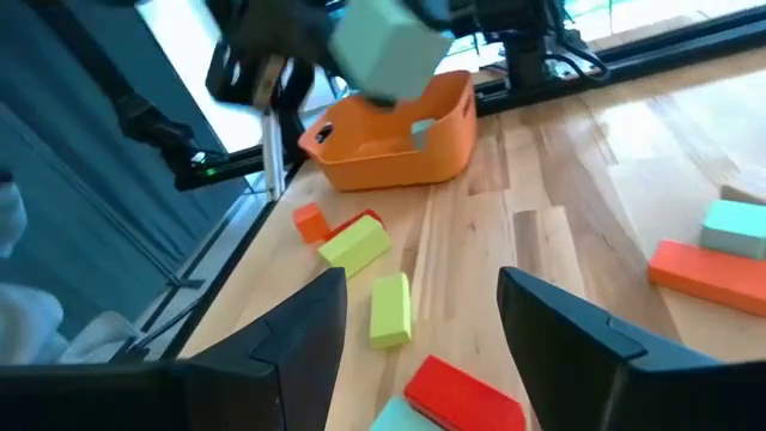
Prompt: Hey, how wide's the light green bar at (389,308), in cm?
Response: Approximately 3.2 cm.

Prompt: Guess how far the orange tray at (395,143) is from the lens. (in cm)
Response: About 54.7 cm from the camera.

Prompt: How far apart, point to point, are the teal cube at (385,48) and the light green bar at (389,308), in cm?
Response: It comes to 21.2 cm.

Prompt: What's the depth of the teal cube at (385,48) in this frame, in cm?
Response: About 13.1 cm from the camera.

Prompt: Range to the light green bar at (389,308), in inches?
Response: Approximately 11.8 in.

